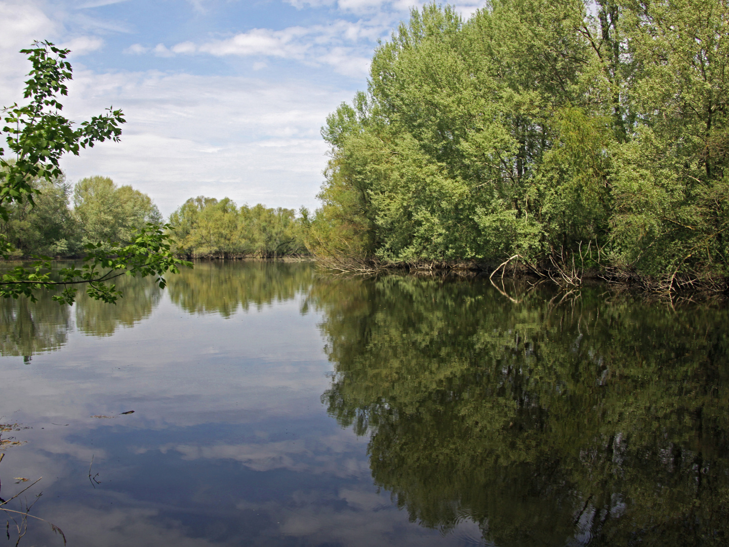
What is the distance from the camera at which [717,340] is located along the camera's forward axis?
13124mm

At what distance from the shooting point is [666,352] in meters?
12.0

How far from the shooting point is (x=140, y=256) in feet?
18.0

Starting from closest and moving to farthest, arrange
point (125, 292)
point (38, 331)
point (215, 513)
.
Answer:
point (215, 513)
point (38, 331)
point (125, 292)

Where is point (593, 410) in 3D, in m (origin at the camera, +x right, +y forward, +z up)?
(3.47, 8.17, -2.08)

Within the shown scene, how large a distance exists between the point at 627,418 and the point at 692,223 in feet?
49.6

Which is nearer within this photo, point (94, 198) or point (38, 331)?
point (38, 331)

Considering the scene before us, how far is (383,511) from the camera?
545 centimetres

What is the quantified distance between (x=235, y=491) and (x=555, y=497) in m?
3.38

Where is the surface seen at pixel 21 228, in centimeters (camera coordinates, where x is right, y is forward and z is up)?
(-3549, 5481, 463)

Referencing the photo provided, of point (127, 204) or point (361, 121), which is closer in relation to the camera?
point (361, 121)

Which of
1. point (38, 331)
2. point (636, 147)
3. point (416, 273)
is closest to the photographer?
point (38, 331)

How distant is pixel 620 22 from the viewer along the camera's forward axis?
2272cm

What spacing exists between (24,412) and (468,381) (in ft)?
24.2

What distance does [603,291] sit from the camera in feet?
82.0

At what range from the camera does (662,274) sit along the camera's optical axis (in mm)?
21554

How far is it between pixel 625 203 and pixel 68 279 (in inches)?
814

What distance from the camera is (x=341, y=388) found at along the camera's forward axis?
31.3 feet

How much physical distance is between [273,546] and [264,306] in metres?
17.7

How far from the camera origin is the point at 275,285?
112 feet

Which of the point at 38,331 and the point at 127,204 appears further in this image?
the point at 127,204

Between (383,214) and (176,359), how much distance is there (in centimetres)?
2647

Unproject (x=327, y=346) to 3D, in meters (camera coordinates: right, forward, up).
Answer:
(-0.93, 13.49, -1.85)
